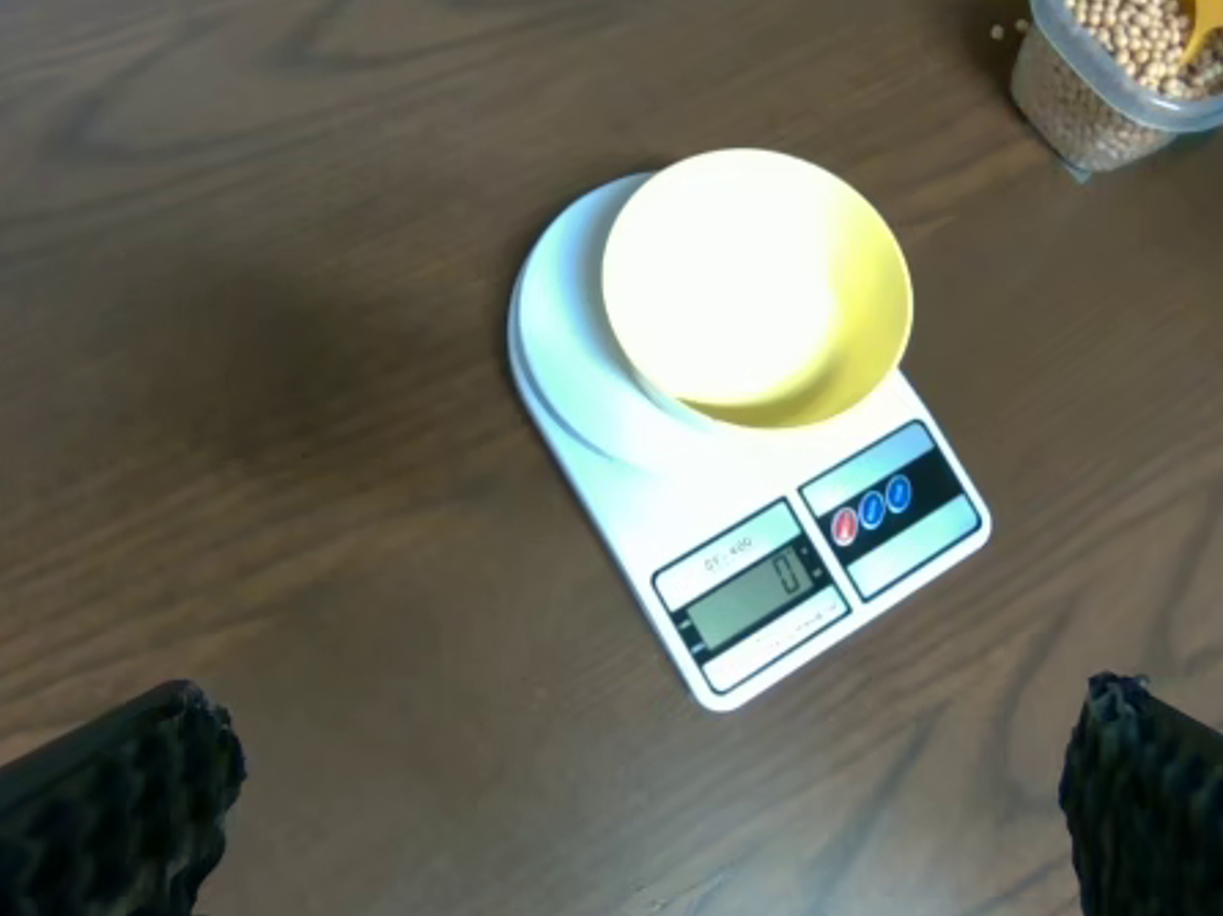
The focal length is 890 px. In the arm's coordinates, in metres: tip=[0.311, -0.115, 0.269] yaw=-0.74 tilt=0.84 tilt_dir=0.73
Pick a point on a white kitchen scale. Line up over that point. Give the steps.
White kitchen scale: at (791, 577)
Where the gripper would land: (574, 769)
Offset right in the picture ≈ 0.084 m
Offset up in the picture ≈ 0.075 m
Picture right, in the arm's axes = (cos(yaw), sin(yaw)) = (cos(-0.74), sin(-0.74)) = (0.738, -0.674)
Picture up, in the arm's axes = (-sin(yaw), cos(yaw)) = (0.674, 0.738)
Move = offset right · picture right + offset up · picture up = 0.084 · (0.738, -0.674) + 0.075 · (0.674, 0.738) = (0.113, -0.001) m
Goal = tip + move = (0.311, -0.115) + (0.113, -0.001) = (0.424, -0.116) m
Length of the move = √(0.113² + (-0.001)²) = 0.113 m
Lined up before the move (within 0.02 m)? 0.113 ≥ 0.02, so no
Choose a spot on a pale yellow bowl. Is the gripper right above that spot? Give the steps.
Pale yellow bowl: at (755, 289)
Where the gripper would land: (574, 769)
Offset right in the picture ≈ 0.067 m
Offset up in the picture ≈ 0.194 m
Picture right, in the arm's axes = (cos(yaw), sin(yaw)) = (cos(-0.74), sin(-0.74)) = (0.738, -0.674)
Picture up, in the arm's axes = (-sin(yaw), cos(yaw)) = (0.674, 0.738)
Move = offset right · picture right + offset up · picture up = 0.067 · (0.738, -0.674) + 0.194 · (0.674, 0.738) = (0.180, 0.098) m
Goal = tip + move = (0.311, -0.115) + (0.180, 0.098) = (0.491, -0.017) m
Length of the move = √(0.180² + 0.098²) = 0.205 m
Lined up (within 0.02 m)? 0.205 ≥ 0.02, so no
